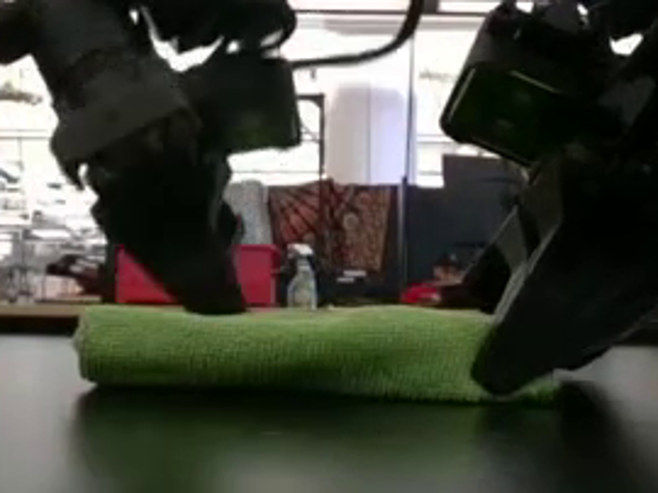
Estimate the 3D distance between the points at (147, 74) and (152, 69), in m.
0.003
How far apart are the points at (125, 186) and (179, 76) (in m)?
0.055
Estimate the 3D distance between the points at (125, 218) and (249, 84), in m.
0.090
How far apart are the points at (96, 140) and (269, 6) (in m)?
0.168
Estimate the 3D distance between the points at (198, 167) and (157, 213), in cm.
3.1
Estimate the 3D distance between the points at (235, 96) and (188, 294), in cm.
9.8
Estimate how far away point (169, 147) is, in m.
0.334
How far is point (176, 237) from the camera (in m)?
0.343
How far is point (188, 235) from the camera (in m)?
0.343
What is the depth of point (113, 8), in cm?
40.0
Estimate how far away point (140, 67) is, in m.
0.303
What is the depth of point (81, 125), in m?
0.297
